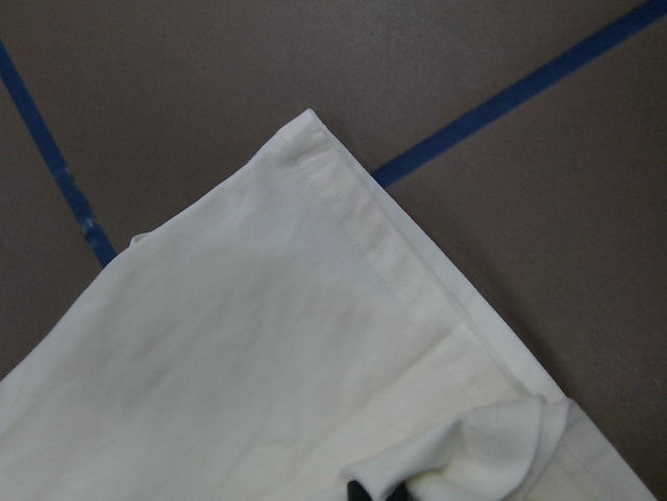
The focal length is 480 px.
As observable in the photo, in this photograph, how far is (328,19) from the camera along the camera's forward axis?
0.240m

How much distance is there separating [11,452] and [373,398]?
18.7 centimetres

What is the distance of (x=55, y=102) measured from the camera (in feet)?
0.853

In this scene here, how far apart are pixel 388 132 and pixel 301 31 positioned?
0.068m

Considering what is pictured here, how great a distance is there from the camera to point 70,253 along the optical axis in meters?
0.253

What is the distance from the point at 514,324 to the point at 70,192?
233mm

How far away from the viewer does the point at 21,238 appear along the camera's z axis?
0.258m

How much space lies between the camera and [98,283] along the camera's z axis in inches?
9.47

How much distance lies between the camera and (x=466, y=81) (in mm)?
228

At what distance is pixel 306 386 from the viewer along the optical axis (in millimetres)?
223

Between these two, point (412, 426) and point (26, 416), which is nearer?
point (412, 426)

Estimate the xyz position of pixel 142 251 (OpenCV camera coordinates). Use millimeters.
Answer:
(-95, 1, 238)

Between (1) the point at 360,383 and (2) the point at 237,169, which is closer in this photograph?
(1) the point at 360,383

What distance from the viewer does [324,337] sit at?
22.4 centimetres

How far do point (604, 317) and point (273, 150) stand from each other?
0.168m

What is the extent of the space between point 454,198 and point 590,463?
0.126 meters

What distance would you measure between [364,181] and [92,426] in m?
0.181

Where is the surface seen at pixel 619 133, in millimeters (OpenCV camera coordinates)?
(129, -52, 217)

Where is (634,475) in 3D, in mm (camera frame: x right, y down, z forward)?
(126, 96, 202)

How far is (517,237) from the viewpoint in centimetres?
22.1
